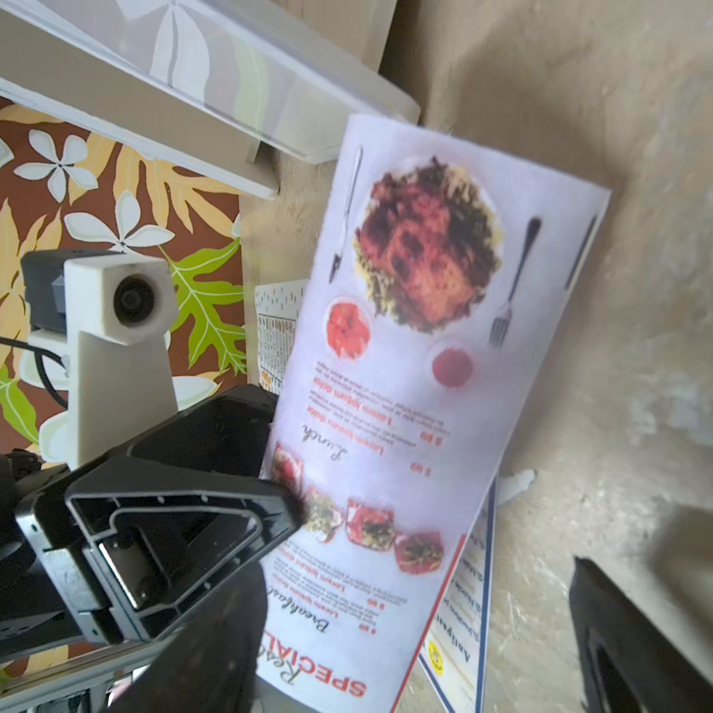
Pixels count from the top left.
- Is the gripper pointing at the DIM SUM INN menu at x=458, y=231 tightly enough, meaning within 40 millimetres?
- No
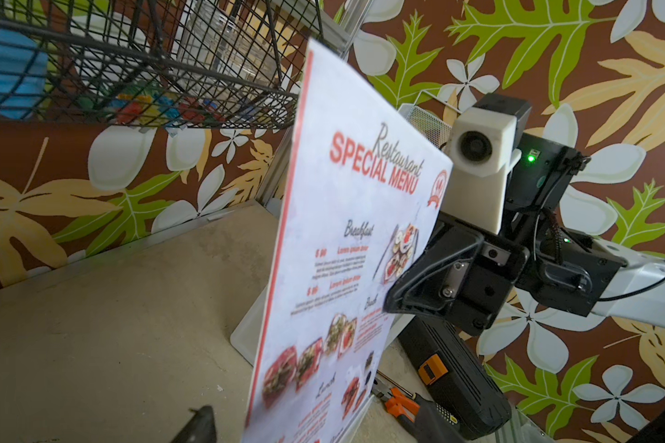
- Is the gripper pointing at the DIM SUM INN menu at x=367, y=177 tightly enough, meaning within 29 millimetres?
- No
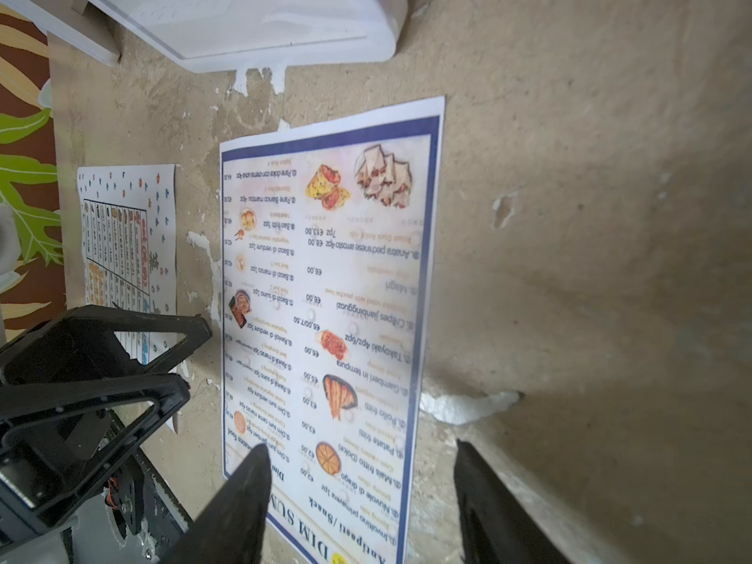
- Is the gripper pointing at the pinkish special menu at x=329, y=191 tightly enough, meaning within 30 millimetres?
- No
